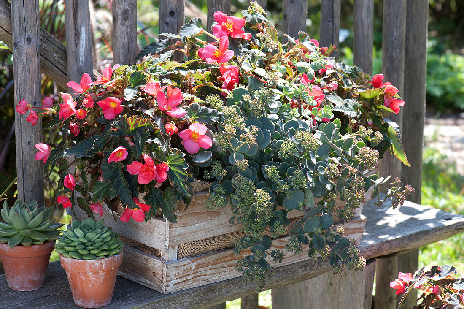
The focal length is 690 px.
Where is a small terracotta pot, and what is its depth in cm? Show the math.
Position in the image: (92, 280)
Endpoints: (69, 285), (117, 273)
Span in the image = sqrt((117 - 69)**2 + (285 - 273)**2) = 49 px
Physical span ~ 7.3 cm
Depth = focal length * physical span / span in the image = 690 * 7.3 / 49 = 102.8 cm
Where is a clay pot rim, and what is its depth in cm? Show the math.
Position in the image: (91, 264)
Endpoints: (61, 265), (122, 262)
Span in the image = sqrt((122 - 61)**2 + (265 - 262)**2) = 61 px
Physical span ~ 9.0 cm
Depth = focal length * physical span / span in the image = 690 * 9.0 / 61 = 101.8 cm
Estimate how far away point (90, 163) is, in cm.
104.8
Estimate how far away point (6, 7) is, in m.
1.160
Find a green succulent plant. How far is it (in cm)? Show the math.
Position in the image: (88, 240)
Endpoints: (58, 240), (123, 244)
Span in the image = sqrt((123 - 58)**2 + (244 - 240)**2) = 65 px
Physical span ~ 9.7 cm
Depth = focal length * physical span / span in the image = 690 * 9.7 / 65 = 103.0 cm
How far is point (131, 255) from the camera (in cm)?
109.9
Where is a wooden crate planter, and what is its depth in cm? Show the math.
Position in the image: (190, 234)
Endpoints: (79, 218), (360, 236)
Span in the image = sqrt((360 - 79)**2 + (236 - 218)**2) = 282 px
Physical span ~ 44.1 cm
Depth = focal length * physical span / span in the image = 690 * 44.1 / 282 = 107.9 cm
